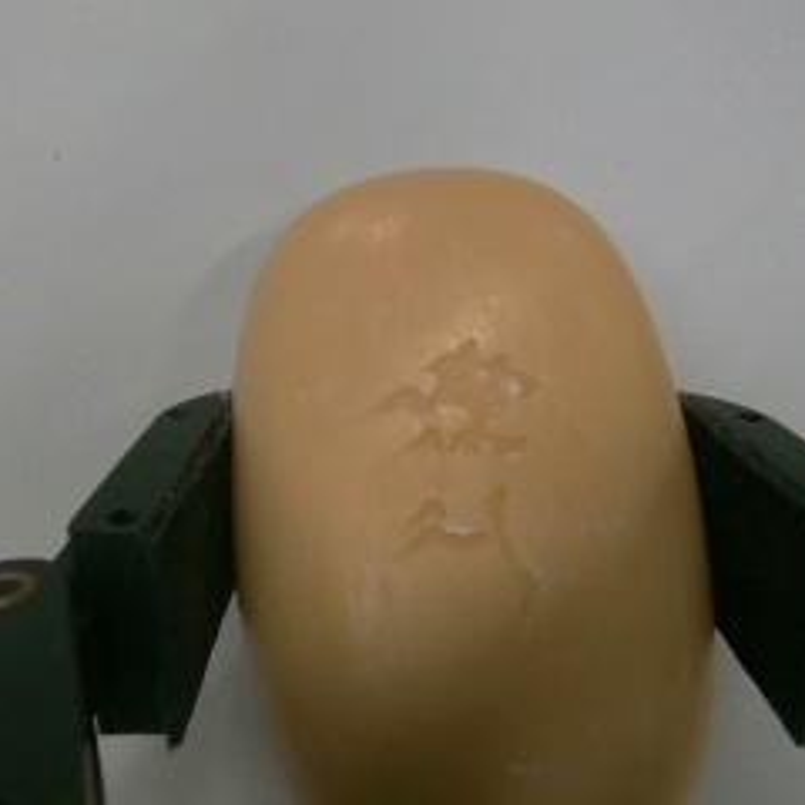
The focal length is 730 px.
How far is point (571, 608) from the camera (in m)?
0.072
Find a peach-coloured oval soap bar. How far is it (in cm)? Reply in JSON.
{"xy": [471, 545], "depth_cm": 7.3}
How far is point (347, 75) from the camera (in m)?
0.136
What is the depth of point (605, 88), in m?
0.133
